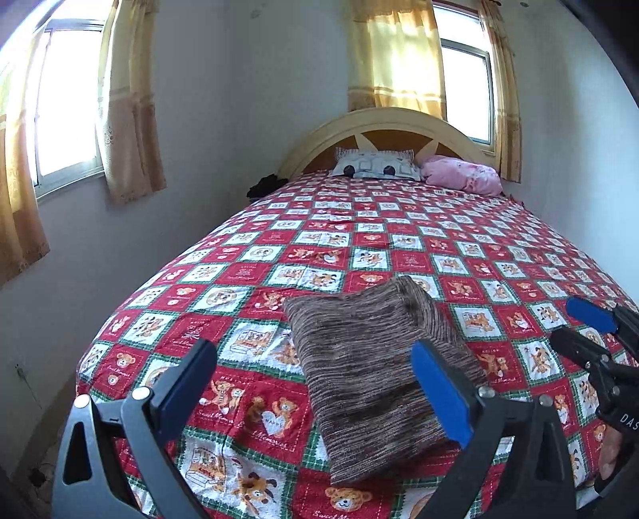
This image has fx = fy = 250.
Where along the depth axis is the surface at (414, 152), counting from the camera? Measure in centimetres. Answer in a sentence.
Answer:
Measured from the camera, the surface at (414, 152) is 163.1 cm away.
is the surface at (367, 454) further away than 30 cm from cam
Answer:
no
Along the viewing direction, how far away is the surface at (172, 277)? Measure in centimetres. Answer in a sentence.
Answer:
In this image, the depth of the surface at (172, 277) is roughly 50.7 cm.
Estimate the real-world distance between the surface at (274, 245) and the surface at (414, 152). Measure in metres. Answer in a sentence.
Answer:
Measured in 3D, the distance from the surface at (274, 245) to the surface at (414, 152) is 1.610 m.
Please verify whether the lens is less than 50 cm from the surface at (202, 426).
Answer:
yes
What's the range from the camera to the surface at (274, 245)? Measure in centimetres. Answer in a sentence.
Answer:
The camera is separated from the surface at (274, 245) by 61.4 cm.
